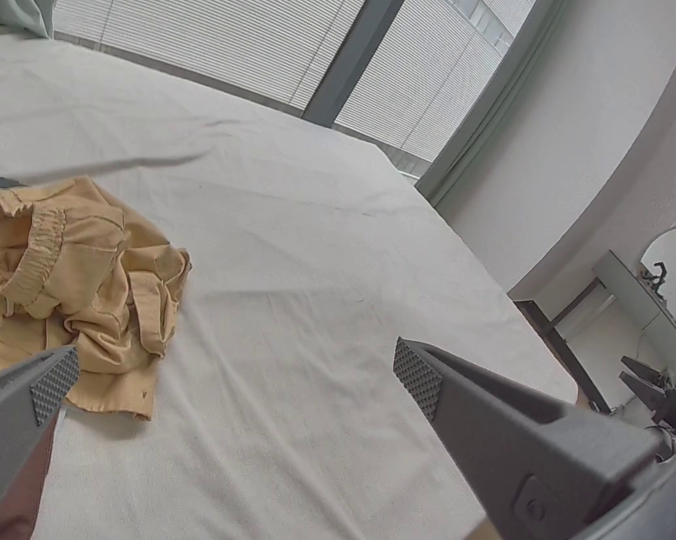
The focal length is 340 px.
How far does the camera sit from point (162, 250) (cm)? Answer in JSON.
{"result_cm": 40.1}
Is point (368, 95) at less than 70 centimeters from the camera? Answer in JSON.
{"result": false}
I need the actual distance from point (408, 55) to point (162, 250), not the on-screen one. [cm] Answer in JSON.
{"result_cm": 162.9}
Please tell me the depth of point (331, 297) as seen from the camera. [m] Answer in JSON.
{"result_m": 0.668}
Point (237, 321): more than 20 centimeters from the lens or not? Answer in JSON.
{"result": true}
